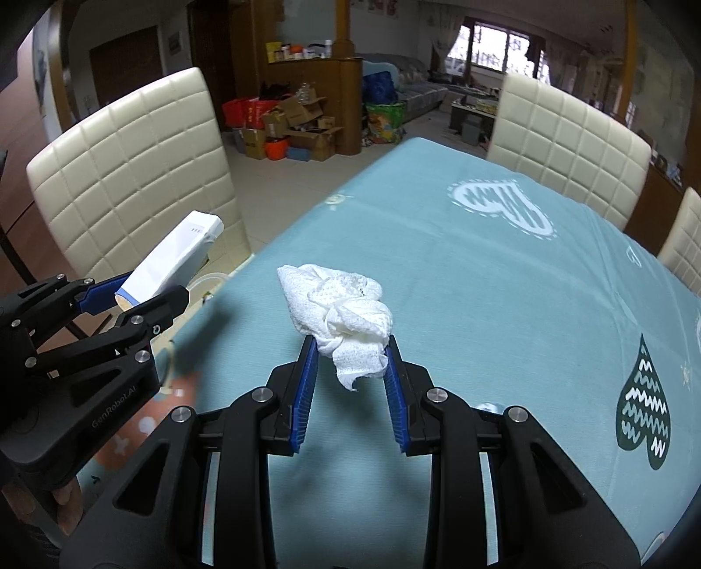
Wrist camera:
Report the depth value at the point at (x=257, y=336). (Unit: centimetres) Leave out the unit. 19.8
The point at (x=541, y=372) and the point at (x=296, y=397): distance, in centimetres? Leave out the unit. 20.1
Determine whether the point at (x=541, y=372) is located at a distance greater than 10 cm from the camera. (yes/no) Yes.
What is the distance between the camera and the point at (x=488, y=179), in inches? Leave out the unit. 14.8
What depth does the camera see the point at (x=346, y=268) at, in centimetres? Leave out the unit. 24.5
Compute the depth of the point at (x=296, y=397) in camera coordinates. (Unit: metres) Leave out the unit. 0.079
